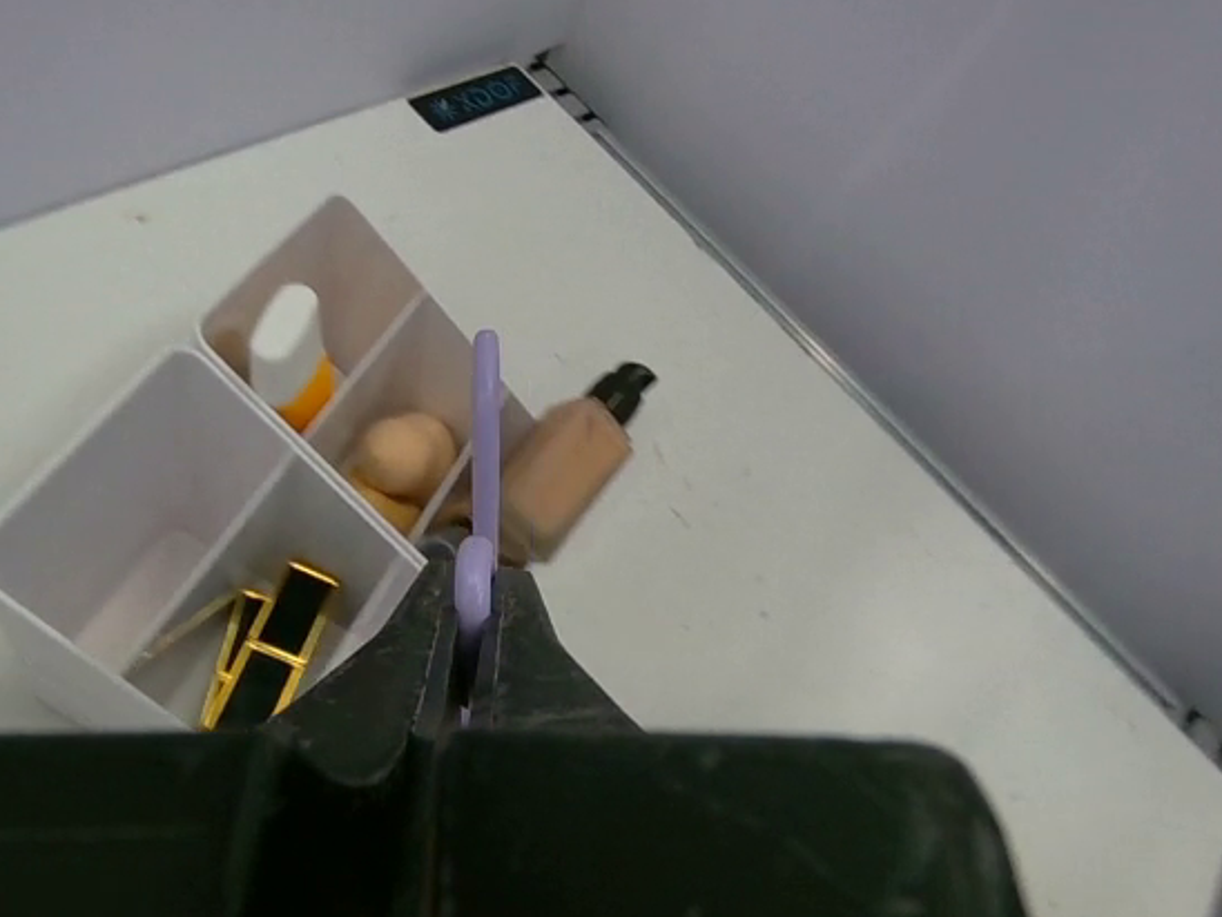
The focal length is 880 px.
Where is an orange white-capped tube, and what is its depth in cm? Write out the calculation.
Pixel: (291, 369)
Endpoints: (274, 297), (305, 430)
Size in pixels = sqrt((305 - 274)^2 + (430 - 297)^2) = 137 px
Actual size ≈ 4.9 cm
Distance from the camera = focal length * actual size / size in pixels = 880 * 4.9 / 137 = 31.5 cm
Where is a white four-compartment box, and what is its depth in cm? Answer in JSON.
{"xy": [186, 494], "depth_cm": 34.5}
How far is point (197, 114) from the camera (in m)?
0.47
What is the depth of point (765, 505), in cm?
52.4
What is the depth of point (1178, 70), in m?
0.46
